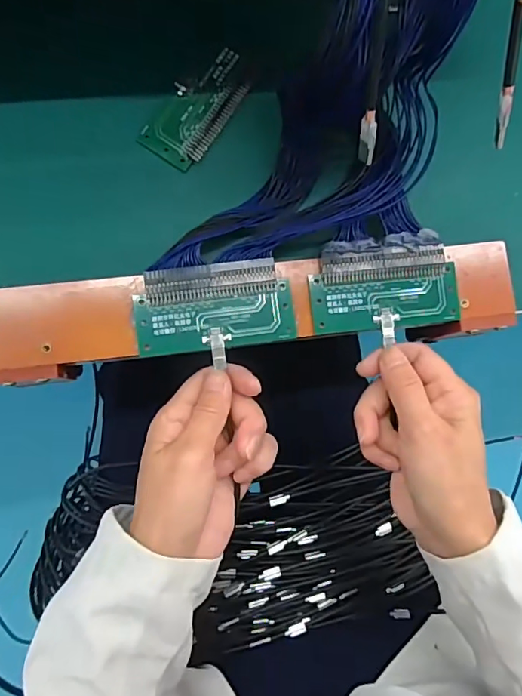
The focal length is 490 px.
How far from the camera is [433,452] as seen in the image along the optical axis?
0.28 metres

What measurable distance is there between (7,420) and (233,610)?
4.399 ft

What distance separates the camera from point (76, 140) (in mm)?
336

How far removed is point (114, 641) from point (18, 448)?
145.1 centimetres

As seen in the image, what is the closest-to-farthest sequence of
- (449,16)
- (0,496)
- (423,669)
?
(449,16) < (423,669) < (0,496)

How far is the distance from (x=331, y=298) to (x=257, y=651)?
275 mm

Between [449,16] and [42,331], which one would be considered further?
[42,331]

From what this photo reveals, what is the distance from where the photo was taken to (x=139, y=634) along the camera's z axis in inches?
10.72

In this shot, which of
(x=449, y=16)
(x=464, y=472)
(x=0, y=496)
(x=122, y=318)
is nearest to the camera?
(x=449, y=16)

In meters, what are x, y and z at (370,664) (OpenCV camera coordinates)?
(0.089, 0.256, 0.395)

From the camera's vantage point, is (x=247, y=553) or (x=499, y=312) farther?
(x=247, y=553)

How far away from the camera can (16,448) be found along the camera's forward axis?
152.8 centimetres

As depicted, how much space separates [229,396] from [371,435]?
0.302ft

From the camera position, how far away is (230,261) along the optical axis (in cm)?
30.7

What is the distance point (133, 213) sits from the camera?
13.13 inches

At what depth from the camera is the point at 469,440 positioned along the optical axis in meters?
0.28

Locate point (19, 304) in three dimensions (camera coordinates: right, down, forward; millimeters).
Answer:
(-147, -26, 298)

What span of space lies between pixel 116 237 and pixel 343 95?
17.4 centimetres

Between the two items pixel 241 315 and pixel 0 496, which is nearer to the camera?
pixel 241 315

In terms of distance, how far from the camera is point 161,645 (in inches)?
10.91

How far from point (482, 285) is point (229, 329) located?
0.563ft

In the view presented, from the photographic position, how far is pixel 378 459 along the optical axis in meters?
0.32

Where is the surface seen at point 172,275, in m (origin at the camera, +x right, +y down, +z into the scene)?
(-0.055, -0.045, 0.301)
